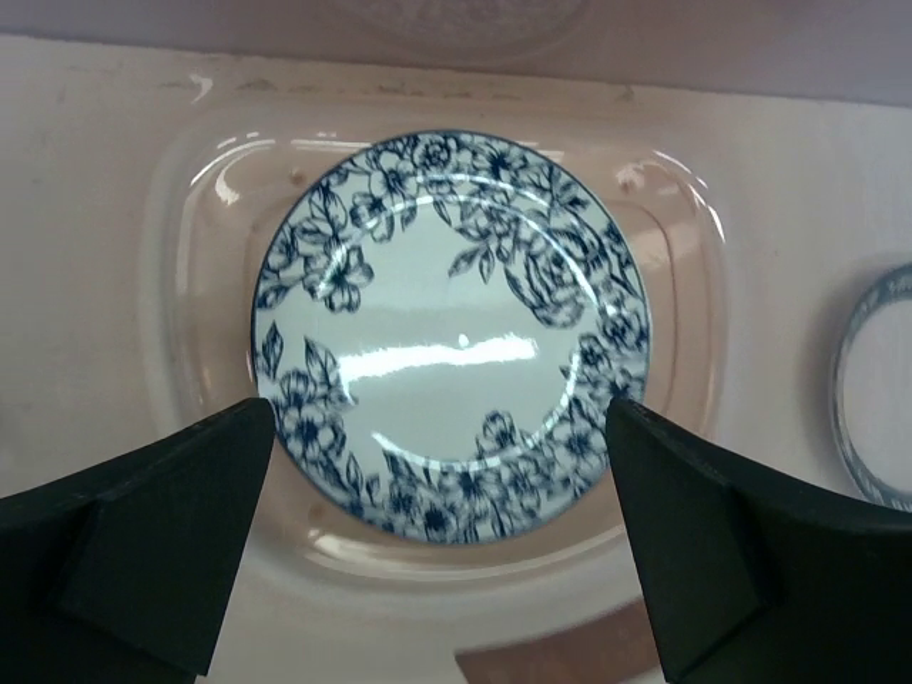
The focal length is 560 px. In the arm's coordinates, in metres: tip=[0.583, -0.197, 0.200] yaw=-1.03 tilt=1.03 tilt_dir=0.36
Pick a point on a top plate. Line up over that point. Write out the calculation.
Top plate: pixel (442, 366)
Where the gripper would land: (375, 413)
Error right in the image: about 0.032 m
Error up in the image: about 0.023 m
Image right, in the arm's axes = (cos(yaw), sin(yaw)) = (cos(-1.03), sin(-1.03)) = (0.515, -0.857)
Image up, in the arm's axes = (-sin(yaw), cos(yaw)) = (0.857, 0.515)
Move = error right * image right + error up * image up = 0.032 * (0.515, -0.857) + 0.023 * (0.857, 0.515) = (0.036, -0.016) m
Target = tip + move = (0.583, -0.197) + (0.036, -0.016) = (0.619, -0.213) m
Length of the move = sqrt(0.036^2 + (-0.016)^2) = 0.039 m
Lined up before the move (within 0.02 m)? 0.039 >= 0.02, so no
